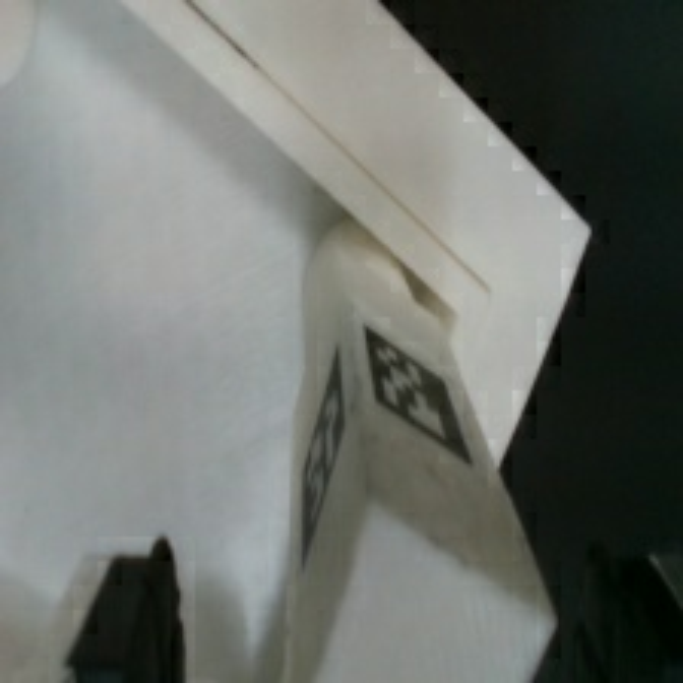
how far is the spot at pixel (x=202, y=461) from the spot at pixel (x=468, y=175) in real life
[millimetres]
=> About 101 millimetres
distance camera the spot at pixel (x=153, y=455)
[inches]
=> About 6.4 inches
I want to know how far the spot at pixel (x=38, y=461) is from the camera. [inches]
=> About 6.2 inches
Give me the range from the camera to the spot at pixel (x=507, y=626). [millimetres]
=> About 70 millimetres
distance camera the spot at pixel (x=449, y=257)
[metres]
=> About 0.130 metres
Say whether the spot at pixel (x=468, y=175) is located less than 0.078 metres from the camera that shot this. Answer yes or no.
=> No
